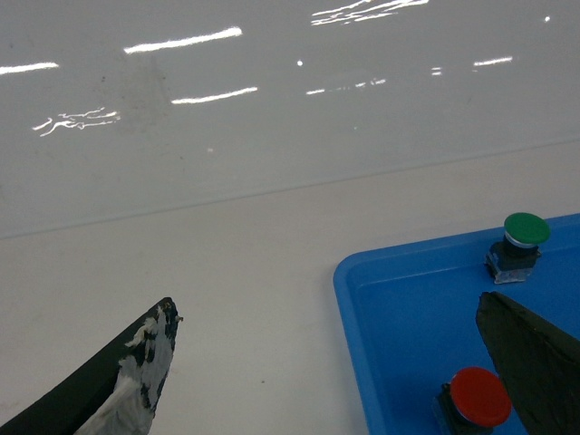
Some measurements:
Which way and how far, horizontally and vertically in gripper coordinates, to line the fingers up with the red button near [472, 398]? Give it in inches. Right: 4.2 in; down: 5.9 in.
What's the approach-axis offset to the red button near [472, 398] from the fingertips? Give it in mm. 74 mm.
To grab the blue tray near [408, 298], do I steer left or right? Right.
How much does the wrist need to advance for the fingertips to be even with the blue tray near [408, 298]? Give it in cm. 21.4 cm.
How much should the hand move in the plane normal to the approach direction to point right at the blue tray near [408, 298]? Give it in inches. Right: 4.2 in; down: 7.4 in.
